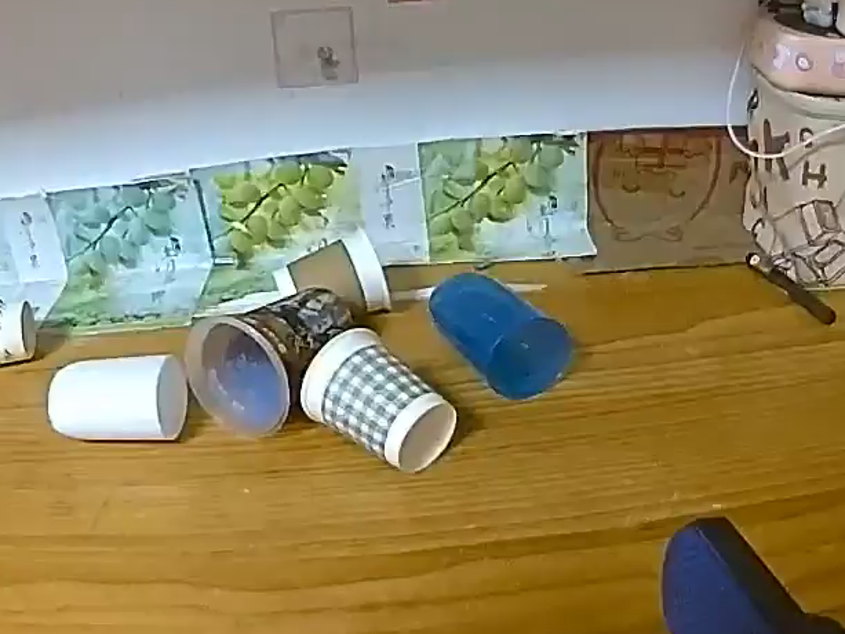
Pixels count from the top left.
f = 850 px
Does the plain white cup near x=95, y=400 lie within pixel columns width / 2 to width?
no
To line the plain white cup near x=95, y=400 up horizontally with the blue cup near x=502, y=331 in the image, which way should it slide, right or left?
right
